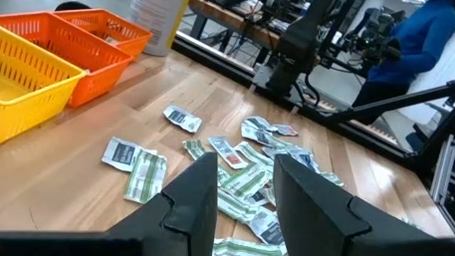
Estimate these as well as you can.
Distance from the fingertips to the yellow tray seen at (9, 105): twenty-five centimetres.
